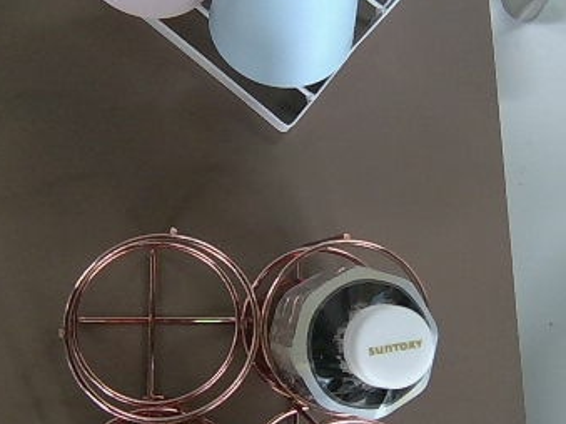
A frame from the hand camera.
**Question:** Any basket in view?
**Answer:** Yes.

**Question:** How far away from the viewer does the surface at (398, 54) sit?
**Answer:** 0.519m.

